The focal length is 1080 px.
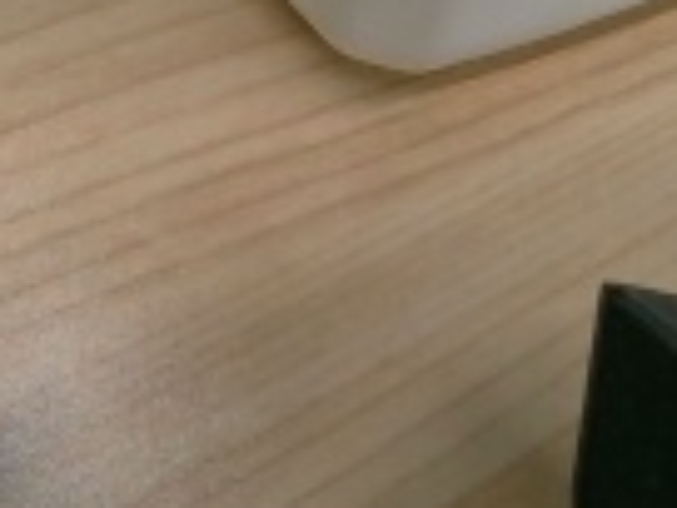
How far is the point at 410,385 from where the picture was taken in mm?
117

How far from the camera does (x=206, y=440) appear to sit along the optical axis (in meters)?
0.110

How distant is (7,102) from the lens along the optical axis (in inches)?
5.01

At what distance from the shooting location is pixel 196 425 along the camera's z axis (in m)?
0.111

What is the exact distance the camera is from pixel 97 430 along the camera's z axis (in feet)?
0.355

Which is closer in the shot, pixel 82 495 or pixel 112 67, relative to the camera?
pixel 82 495

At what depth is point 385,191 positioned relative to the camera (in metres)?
0.129

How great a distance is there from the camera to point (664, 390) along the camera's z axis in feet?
0.276

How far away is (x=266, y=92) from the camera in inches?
5.28

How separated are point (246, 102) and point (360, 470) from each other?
4.8 centimetres

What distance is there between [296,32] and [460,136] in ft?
0.082

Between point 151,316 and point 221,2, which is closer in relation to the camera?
point 151,316

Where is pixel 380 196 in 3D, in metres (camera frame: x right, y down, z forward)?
(0.004, -0.007, 0.129)

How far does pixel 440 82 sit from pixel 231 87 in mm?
26

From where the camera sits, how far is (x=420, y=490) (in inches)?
4.38

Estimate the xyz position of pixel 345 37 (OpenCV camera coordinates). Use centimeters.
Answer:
(0.0, -2.5, 12.6)

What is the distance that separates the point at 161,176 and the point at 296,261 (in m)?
0.019

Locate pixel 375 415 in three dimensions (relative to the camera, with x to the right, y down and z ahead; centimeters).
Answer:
(0.3, 1.7, 11.5)

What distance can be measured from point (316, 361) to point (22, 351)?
0.031 m

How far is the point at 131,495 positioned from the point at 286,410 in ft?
0.061
